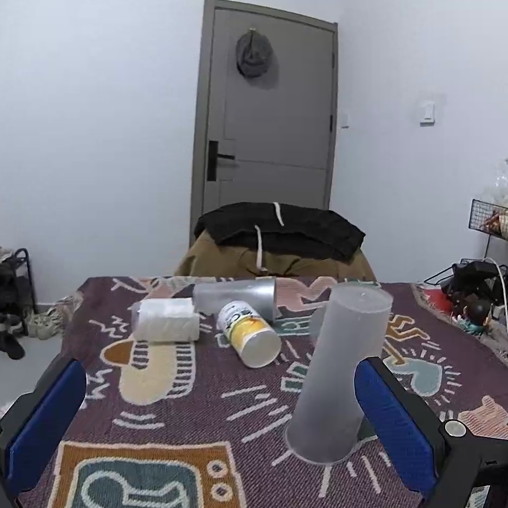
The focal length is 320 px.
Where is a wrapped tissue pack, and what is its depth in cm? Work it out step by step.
Pixel: (167, 320)
Edge pixels: (132, 321), (199, 319)
Apparent span = √((199 - 132)² + (321 - 319)²) = 67 px
Real span ≈ 10.3 cm
Distance from the camera = focal length × real span / apparent span = 320 × 10.3 / 67 = 49.2 cm
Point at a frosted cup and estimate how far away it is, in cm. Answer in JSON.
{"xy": [341, 372], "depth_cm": 25.8}
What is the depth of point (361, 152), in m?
1.594
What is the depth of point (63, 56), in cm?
143.3
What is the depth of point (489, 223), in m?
0.730
